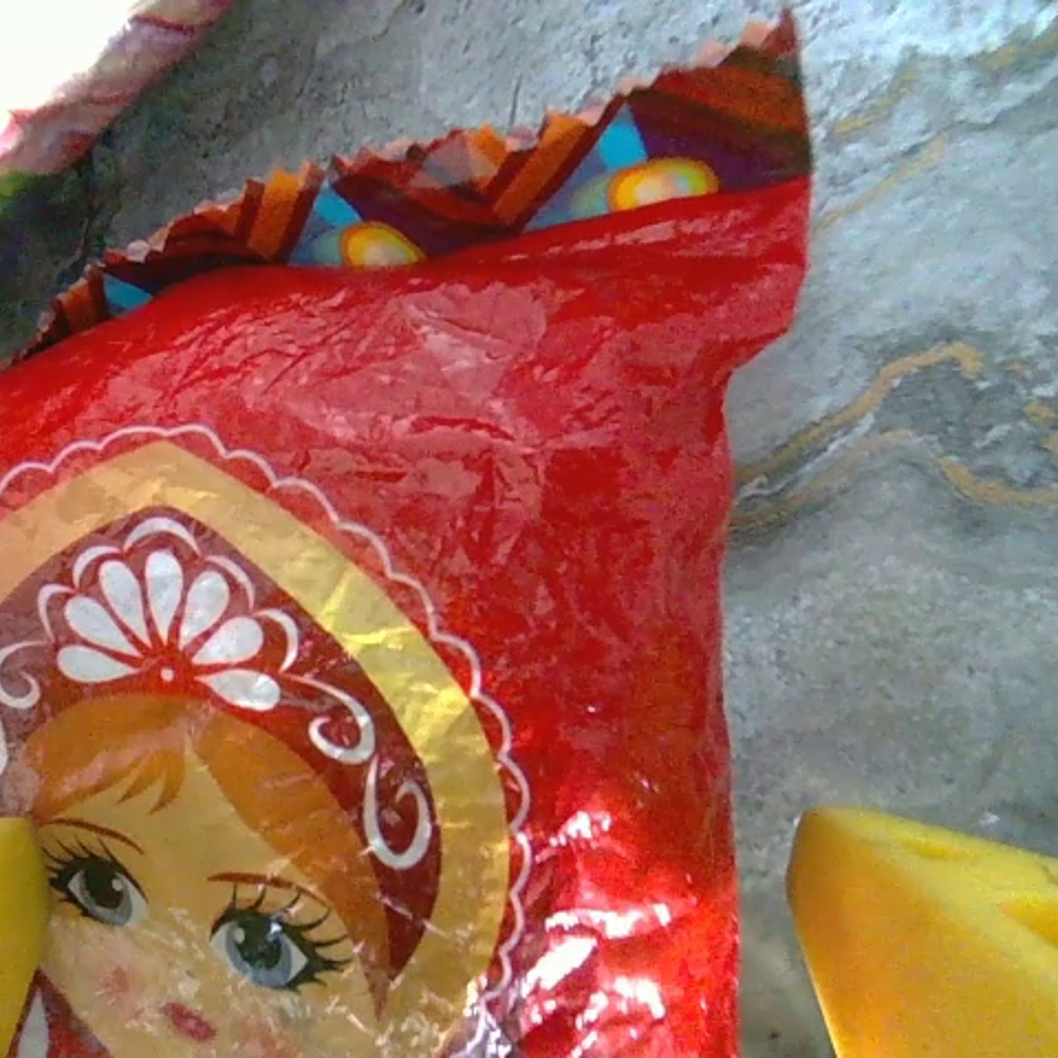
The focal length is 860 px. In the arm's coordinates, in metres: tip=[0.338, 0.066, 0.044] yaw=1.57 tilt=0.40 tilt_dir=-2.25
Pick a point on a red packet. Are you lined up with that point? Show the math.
Red packet: at (300, 589)
Spot straight below the gripper: (418, 855)
Error right in the image ≈ -0.005 m
Error up in the image ≈ 0.034 m
Image right, in the arm's axes = (cos(yaw), sin(yaw)) = (cos(1.57), sin(1.57)) = (0.001, 1.000)
Image up, in the arm's axes = (-sin(yaw), cos(yaw)) = (-1.000, 0.001)
Move = error right * image right + error up * image up = -0.005 * (0.001, 1.000) + 0.034 * (-1.000, 0.001) = (-0.034, -0.005) m
Goal = tip + move = (0.338, 0.066) + (-0.034, -0.005) = (0.304, 0.061) m
Distance to move = sqrt((-0.034)^2 + (-0.005)^2) = 0.034 m
Lined up (within 0.02 m)? 0.034 >= 0.02, so no
